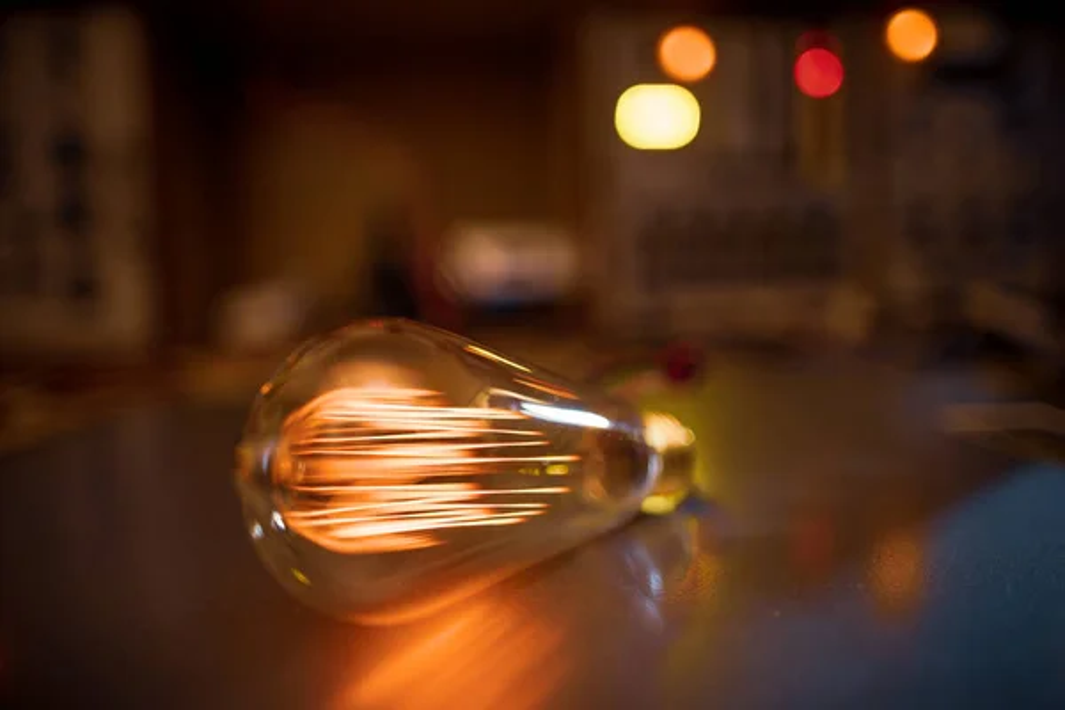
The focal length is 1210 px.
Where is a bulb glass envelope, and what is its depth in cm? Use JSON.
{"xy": [428, 469], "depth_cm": 26.6}
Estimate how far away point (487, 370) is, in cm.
27.0
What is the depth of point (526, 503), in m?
0.27
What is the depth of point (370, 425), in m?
0.27
